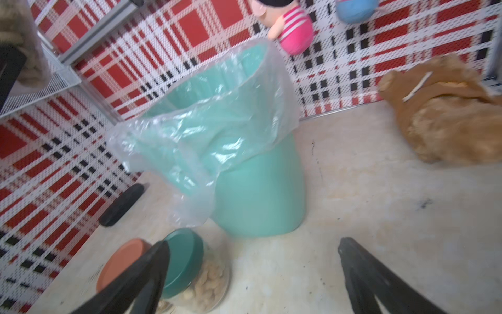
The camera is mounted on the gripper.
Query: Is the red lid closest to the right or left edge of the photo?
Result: Left.
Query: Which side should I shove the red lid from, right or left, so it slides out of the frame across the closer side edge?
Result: Right.
